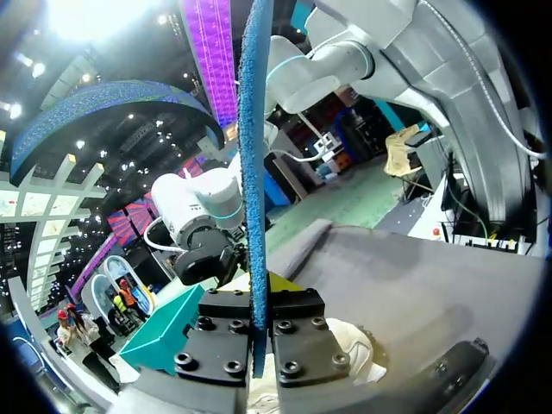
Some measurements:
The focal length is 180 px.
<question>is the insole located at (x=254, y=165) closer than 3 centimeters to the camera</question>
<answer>Nope</answer>
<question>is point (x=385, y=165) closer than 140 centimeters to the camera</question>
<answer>Nope</answer>
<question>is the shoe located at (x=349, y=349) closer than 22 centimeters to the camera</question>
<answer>Yep</answer>
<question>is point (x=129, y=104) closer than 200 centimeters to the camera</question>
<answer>Nope</answer>
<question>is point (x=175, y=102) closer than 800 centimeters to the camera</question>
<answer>Yep</answer>
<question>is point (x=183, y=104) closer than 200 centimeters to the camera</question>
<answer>Nope</answer>
